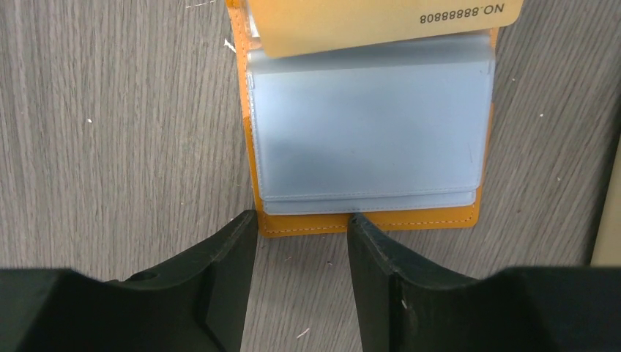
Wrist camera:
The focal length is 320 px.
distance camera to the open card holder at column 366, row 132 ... 0.12 meters
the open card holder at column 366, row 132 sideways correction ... Right 0.03 meters
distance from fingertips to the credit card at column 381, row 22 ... 0.09 meters
